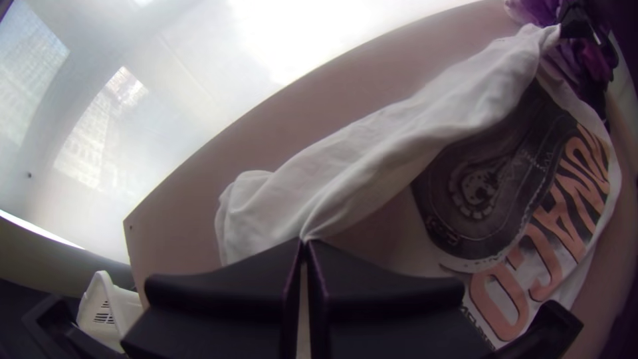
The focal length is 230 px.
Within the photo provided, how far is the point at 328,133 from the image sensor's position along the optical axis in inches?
10.05

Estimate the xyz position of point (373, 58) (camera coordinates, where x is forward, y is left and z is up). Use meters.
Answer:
(0.283, -0.102, 0.180)

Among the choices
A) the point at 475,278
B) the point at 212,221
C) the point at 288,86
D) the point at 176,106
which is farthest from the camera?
the point at 176,106

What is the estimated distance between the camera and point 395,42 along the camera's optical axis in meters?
0.29

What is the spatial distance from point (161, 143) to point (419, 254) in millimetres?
480

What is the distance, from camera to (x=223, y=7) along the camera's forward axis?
0.28 m

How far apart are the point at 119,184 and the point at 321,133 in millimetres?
464

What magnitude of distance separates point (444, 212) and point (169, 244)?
32.7 centimetres

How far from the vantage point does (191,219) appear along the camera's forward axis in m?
0.27

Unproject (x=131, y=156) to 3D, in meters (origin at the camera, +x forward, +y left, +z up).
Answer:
(0.379, 0.359, 0.057)

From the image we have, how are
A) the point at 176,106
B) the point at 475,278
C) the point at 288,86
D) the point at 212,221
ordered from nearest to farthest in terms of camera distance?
the point at 475,278 → the point at 212,221 → the point at 288,86 → the point at 176,106

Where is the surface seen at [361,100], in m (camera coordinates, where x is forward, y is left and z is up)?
(0.261, -0.071, 0.102)

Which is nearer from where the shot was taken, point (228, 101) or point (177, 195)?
point (177, 195)

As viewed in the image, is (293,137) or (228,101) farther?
(228,101)

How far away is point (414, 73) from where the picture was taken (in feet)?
0.84

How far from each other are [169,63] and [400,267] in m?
0.45

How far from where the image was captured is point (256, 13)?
0.32 meters

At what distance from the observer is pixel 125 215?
0.46 m

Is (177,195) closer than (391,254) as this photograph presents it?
No

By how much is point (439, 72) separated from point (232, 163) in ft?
1.00

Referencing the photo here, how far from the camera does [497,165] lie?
0.18m

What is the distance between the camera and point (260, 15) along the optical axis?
1.075ft

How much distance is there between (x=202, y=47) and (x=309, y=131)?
0.856 feet
